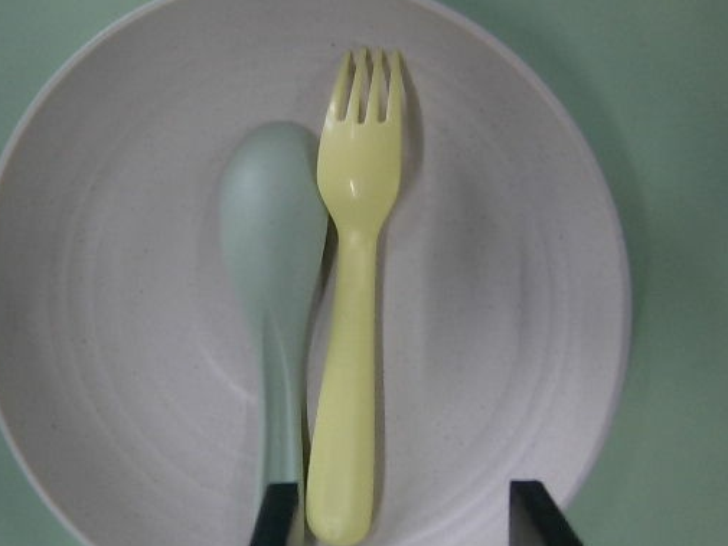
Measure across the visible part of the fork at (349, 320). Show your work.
Actual size ≈ 15.9 cm
Opposite edges: (336, 545), (366, 49)
Apparent size = √((366 − 336)² + (545 − 49)²) = 497 px
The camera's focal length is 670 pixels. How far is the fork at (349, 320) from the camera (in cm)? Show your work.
Depth = focal length × actual size / apparent size = 670 × 15.9 / 497 = 21.4 cm
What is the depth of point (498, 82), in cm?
20.2
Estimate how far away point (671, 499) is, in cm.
21.9
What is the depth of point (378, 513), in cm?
22.4
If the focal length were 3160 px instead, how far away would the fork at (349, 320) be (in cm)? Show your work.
Depth = focal length × actual size / apparent size = 3160 × 15.9 / 497 = 101.1 cm
